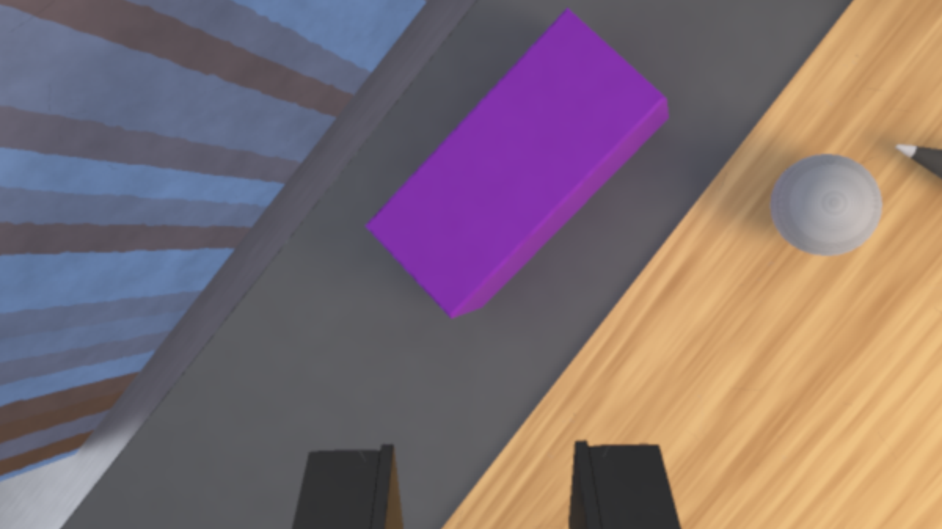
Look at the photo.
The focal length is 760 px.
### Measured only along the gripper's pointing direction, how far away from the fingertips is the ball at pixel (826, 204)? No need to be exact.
The fingertips would draw level with the ball at pixel (826, 204) after a forward move of 17 cm.

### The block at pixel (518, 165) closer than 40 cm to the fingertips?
yes

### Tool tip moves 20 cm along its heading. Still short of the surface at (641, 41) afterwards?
yes

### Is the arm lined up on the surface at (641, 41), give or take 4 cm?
no

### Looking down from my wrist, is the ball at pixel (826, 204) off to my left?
no

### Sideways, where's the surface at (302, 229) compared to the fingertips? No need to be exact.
The lateral offset of the surface at (302, 229) from the gripper fingertips is 9 cm to the left.

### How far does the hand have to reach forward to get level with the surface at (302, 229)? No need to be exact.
Looking down the gripper's axis, the fingertips are behind the surface at (302, 229) by 26 cm.

